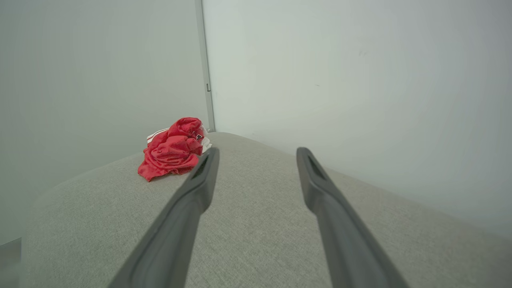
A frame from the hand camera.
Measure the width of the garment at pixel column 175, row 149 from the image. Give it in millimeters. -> It's about 165 millimeters across.
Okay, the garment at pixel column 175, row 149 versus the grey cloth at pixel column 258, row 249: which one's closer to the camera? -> Closer: the grey cloth
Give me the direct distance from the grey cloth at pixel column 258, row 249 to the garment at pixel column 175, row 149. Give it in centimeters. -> About 25.3 centimeters, straight-line.
